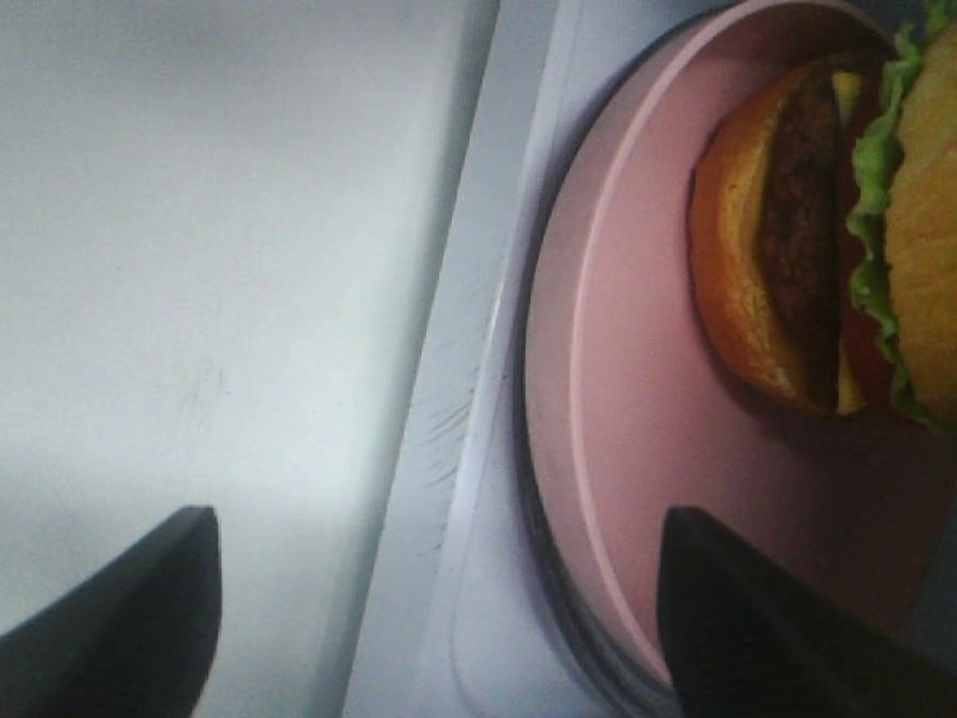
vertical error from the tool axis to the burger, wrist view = 3.6 centimetres up
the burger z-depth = 20.0 centimetres
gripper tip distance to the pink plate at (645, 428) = 12.3 centimetres
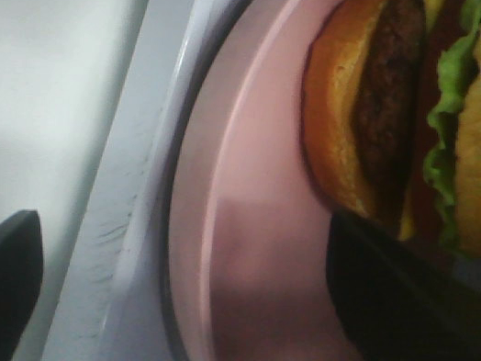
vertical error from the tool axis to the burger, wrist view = 1.5 centimetres up
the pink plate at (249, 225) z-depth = 17.5 centimetres
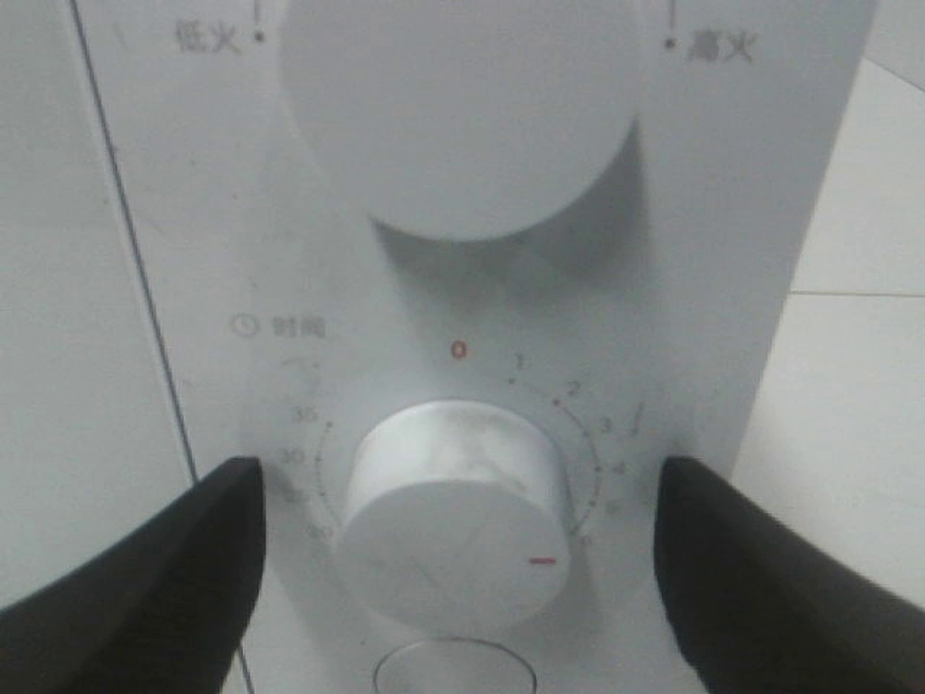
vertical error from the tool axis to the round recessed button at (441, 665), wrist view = 5.2 centimetres down
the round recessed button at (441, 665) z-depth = 15.5 centimetres
